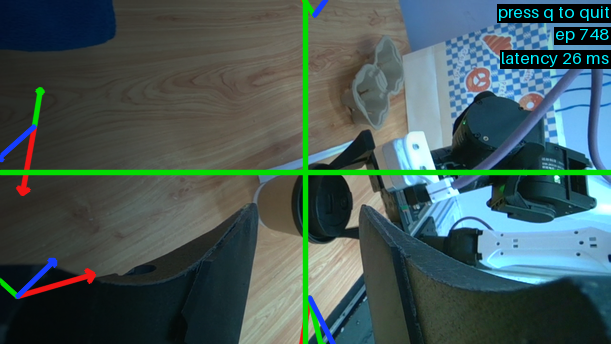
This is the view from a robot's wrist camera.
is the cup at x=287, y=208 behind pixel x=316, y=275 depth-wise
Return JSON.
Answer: {"estimate": false}
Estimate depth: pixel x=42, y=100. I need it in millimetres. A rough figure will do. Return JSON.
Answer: {"estimate_mm": 244}
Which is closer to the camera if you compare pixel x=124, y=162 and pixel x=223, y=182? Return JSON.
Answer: {"estimate": "pixel x=124, y=162"}
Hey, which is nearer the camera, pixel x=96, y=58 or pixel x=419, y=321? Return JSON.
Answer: {"estimate": "pixel x=419, y=321"}
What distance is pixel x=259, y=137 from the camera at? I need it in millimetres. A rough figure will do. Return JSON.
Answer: {"estimate_mm": 404}
